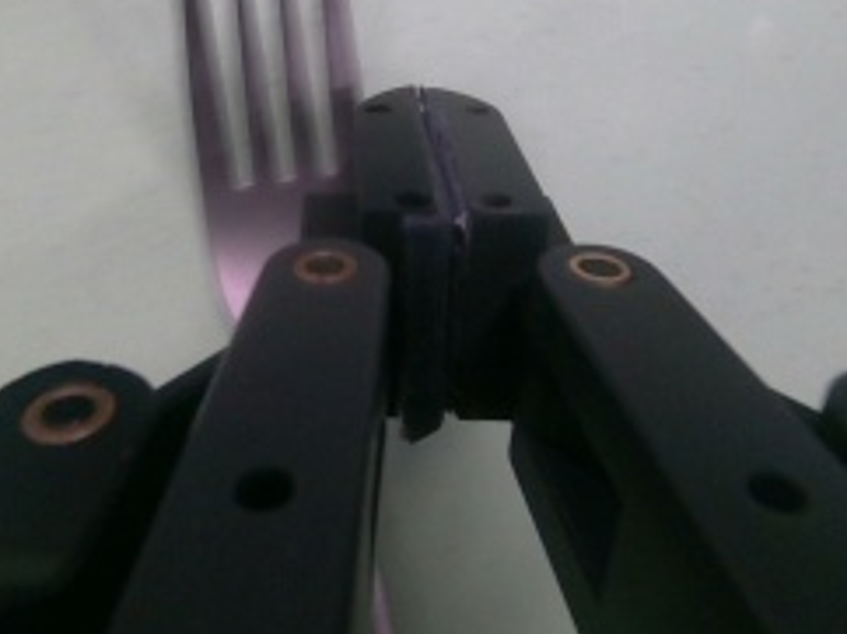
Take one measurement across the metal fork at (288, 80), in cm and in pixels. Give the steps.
Real size ≈ 2.4 cm
Endpoints: (189, 89), (357, 75)
Apparent size = √((357 - 189)² + (89 - 75)²) = 169 px
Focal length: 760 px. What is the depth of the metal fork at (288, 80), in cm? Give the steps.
Depth = focal length · real size / apparent size = 760 · 2.4 / 169 = 10.8 cm
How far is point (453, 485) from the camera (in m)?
0.104
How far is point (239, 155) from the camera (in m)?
0.103
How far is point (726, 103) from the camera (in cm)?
11.9
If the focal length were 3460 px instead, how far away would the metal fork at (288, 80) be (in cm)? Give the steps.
Depth = focal length · real size / apparent size = 3460 · 2.4 / 169 = 49.1 cm
